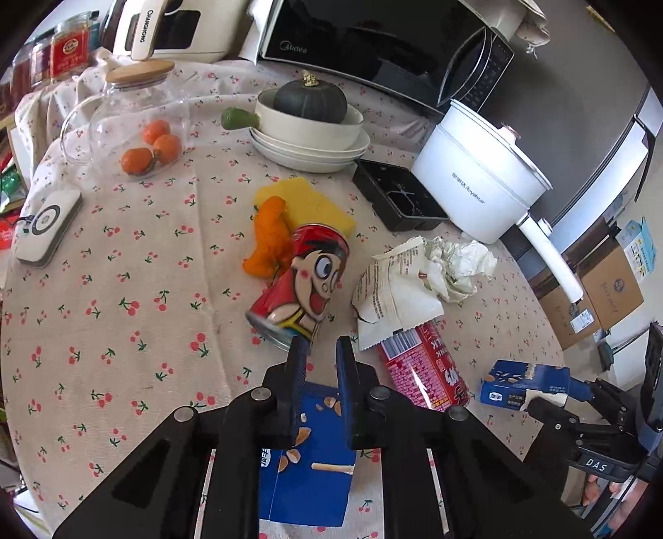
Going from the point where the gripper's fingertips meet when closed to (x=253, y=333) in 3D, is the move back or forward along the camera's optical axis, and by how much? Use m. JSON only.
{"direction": "forward", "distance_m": 0.050}

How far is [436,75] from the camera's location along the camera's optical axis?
324 mm

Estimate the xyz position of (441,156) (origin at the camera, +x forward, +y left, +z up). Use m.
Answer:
(0.337, -0.186, 0.195)

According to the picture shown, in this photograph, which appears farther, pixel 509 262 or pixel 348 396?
pixel 509 262

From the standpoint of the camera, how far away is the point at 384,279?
20.7 centimetres

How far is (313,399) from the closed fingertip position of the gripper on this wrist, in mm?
47

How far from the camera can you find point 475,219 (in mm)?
345

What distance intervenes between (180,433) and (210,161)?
0.303 m

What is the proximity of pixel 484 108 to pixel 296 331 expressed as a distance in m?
0.603

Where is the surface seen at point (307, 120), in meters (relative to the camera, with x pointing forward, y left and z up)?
(0.250, 0.019, 0.181)

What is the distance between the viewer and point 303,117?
271mm

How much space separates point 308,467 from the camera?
0.122 metres

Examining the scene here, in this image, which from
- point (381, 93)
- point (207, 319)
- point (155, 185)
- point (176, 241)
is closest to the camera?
point (207, 319)

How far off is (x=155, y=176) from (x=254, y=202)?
129mm

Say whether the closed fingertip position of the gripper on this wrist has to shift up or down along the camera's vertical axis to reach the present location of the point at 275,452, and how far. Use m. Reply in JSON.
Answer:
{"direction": "down", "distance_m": 0.067}

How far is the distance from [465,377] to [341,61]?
0.449 m

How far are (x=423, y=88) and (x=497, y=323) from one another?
0.424 metres

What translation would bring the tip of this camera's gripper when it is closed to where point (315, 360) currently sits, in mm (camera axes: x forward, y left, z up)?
(56, 7, -27)

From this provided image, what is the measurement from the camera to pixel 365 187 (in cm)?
31.2

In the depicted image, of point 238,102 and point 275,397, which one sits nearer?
point 275,397

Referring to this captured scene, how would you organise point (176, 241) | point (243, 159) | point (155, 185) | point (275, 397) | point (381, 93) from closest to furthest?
point (275, 397) < point (176, 241) < point (155, 185) < point (243, 159) < point (381, 93)

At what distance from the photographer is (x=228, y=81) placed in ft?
0.941

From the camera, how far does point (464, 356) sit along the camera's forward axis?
0.230m

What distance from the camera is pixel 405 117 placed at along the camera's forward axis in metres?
0.440

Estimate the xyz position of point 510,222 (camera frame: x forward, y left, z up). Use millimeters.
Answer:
(344, -320, 97)

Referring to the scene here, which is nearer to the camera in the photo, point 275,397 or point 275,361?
point 275,397

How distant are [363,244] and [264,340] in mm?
150
